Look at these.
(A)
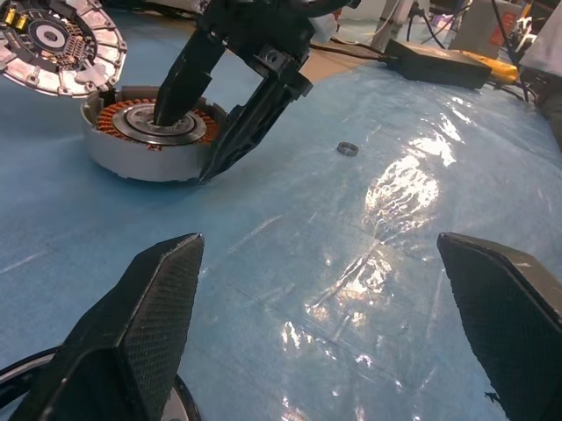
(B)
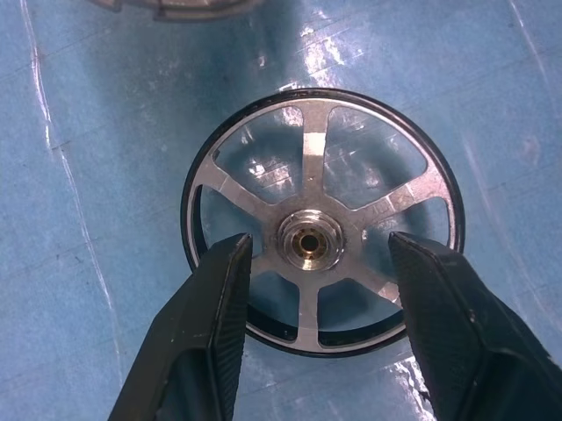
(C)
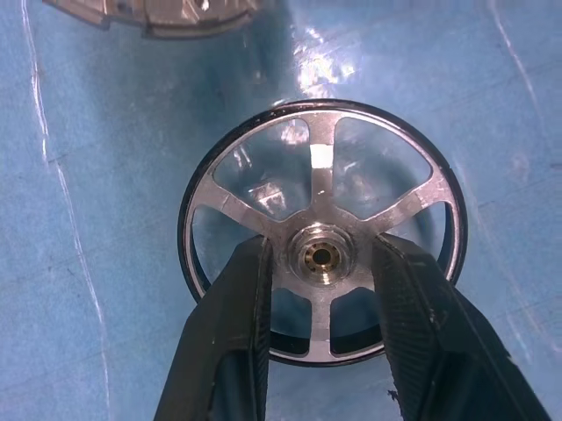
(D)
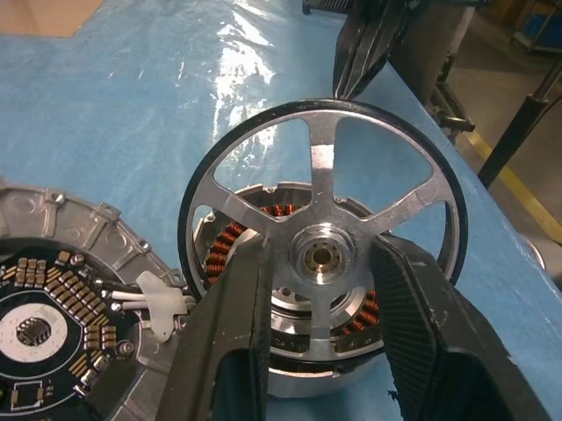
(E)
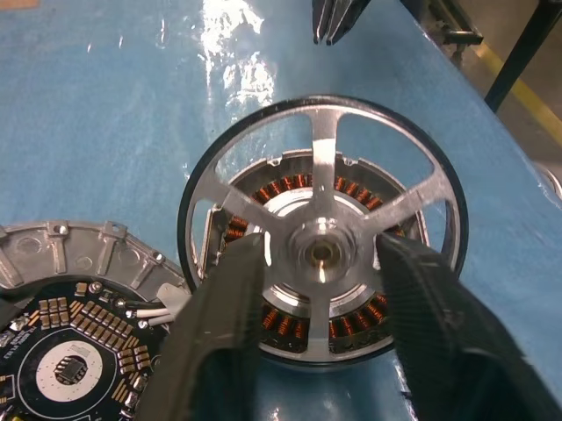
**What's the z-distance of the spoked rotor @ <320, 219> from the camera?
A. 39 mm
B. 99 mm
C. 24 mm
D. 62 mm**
B

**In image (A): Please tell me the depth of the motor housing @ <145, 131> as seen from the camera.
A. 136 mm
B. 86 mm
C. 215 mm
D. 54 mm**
C

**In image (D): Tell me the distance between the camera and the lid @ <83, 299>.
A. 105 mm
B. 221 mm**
A

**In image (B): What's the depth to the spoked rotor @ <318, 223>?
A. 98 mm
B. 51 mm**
A

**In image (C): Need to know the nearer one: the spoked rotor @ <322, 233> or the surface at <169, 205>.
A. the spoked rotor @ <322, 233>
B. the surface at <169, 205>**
A

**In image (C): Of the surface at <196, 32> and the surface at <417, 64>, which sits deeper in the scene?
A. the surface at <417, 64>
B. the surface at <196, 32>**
A

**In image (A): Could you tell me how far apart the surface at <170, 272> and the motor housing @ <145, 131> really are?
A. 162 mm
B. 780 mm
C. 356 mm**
A

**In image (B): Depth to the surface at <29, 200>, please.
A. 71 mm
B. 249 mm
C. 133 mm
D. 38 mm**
C

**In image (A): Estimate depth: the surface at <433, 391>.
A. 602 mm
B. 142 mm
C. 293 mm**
B

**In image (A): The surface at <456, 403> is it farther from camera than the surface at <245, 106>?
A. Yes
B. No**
B

